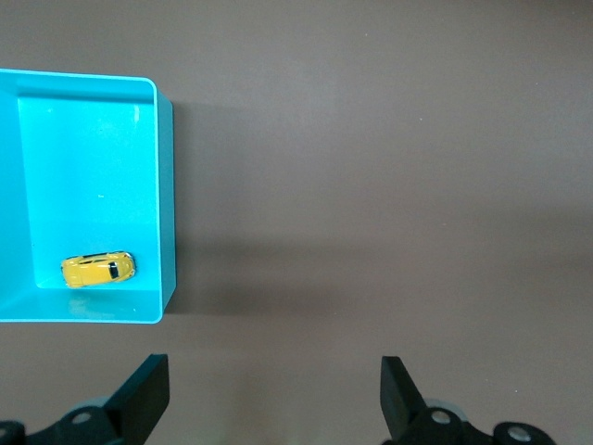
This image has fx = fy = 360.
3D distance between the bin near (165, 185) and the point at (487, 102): 20in
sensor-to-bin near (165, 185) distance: 20in
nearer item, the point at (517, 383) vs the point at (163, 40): the point at (163, 40)
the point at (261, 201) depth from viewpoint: 22in
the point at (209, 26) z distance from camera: 20in
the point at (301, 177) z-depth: 22in
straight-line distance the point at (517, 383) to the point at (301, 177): 22in
